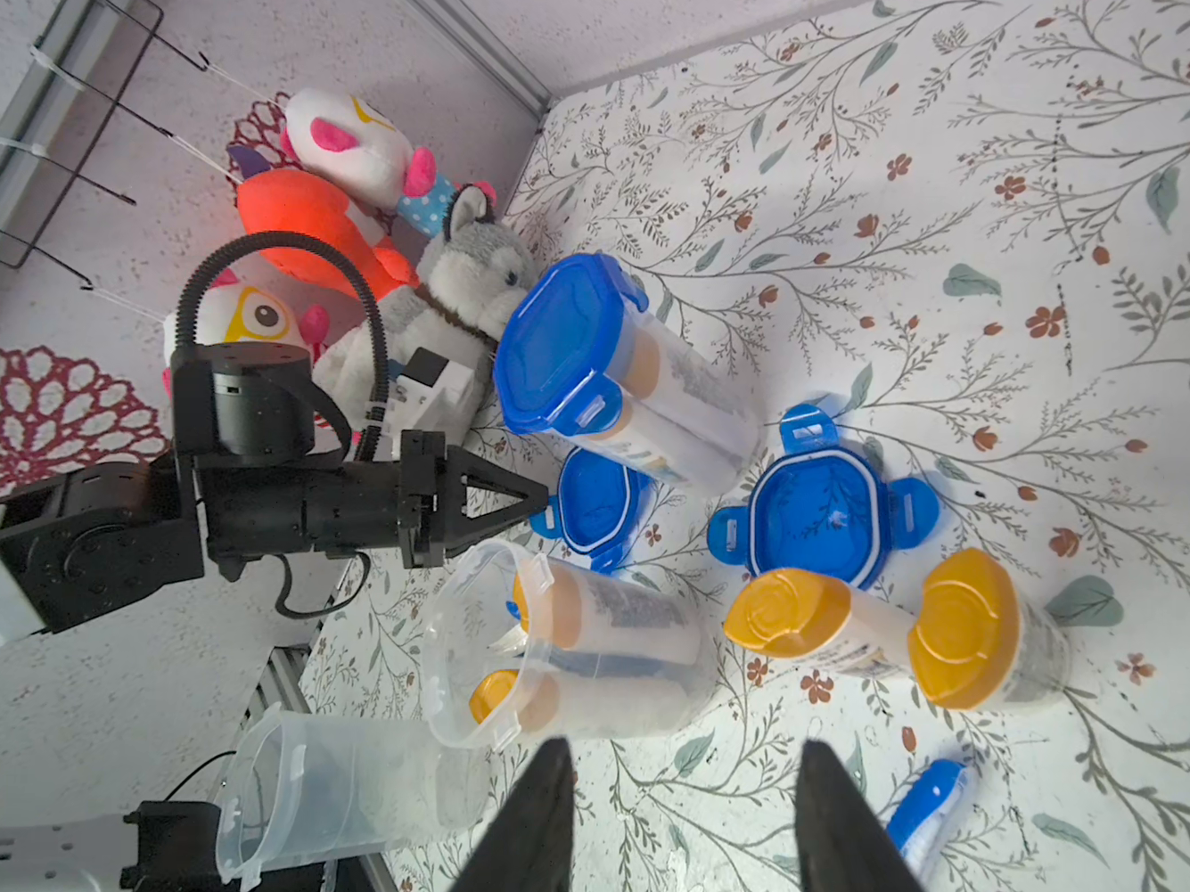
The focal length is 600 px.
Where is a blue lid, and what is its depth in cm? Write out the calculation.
Position in the image: (562, 334)
Opposite edges: (545, 430), (591, 254)
Span in the image = sqrt((591 - 545)**2 + (430 - 254)**2) = 182 px
Real span ~ 8.3 cm
Distance from the camera = focal length * real span / span in the image = 600 * 8.3 / 182 = 27.4 cm
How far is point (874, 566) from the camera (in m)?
0.30
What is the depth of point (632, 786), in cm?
35.4
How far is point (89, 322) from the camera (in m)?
0.56
